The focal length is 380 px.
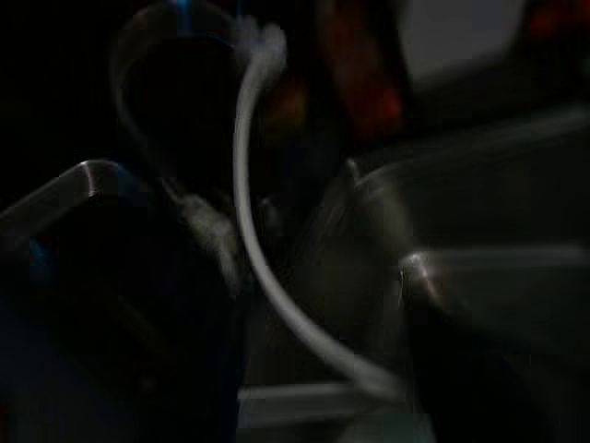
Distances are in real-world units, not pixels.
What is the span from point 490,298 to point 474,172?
0.182 meters

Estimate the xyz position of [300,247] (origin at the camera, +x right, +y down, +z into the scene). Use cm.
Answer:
(-0.1, 3.3, 48.4)

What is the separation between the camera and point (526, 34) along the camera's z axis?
0.583 metres

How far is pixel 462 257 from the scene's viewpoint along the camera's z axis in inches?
23.15

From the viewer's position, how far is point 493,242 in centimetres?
57.2

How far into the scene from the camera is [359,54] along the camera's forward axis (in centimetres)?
57.6

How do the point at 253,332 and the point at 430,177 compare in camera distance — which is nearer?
the point at 253,332

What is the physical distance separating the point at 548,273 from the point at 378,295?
0.767 feet

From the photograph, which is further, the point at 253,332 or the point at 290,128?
the point at 290,128

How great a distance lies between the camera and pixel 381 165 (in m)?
0.574

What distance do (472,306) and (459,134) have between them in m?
0.245

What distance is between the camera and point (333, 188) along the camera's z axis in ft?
1.812

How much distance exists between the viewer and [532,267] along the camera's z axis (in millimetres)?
528

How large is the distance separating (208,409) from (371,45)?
0.600 meters

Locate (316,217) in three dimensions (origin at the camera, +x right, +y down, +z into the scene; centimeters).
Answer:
(2.2, -0.7, 51.8)

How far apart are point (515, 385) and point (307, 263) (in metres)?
0.399

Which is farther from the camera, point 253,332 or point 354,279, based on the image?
point 354,279

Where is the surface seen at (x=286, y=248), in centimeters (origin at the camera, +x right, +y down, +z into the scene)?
(-1.9, 3.4, 48.7)

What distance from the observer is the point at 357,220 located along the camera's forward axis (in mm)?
548

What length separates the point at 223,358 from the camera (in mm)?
88

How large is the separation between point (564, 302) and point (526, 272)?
0.201ft
